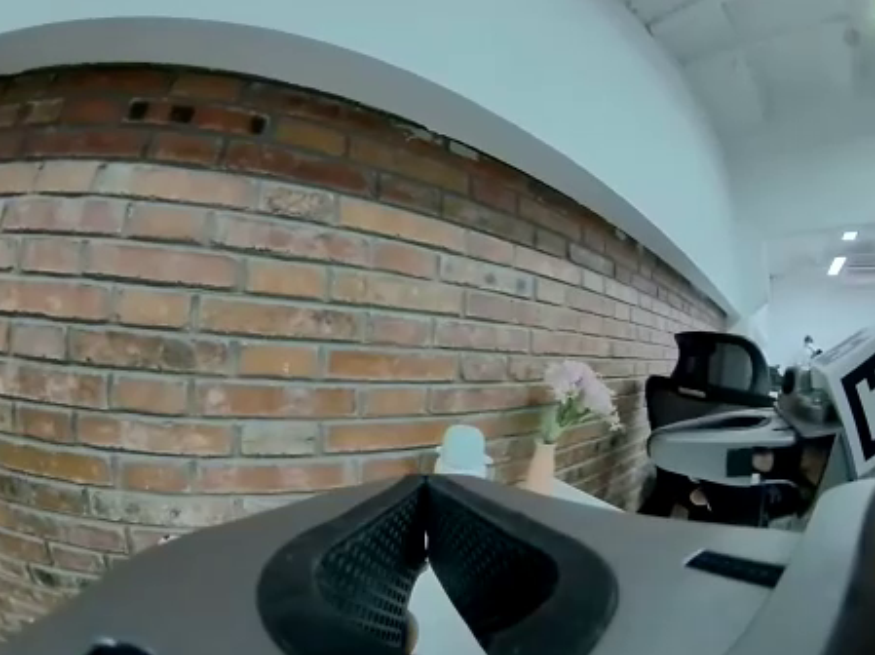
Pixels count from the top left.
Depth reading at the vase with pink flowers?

It's 49.9 centimetres away.

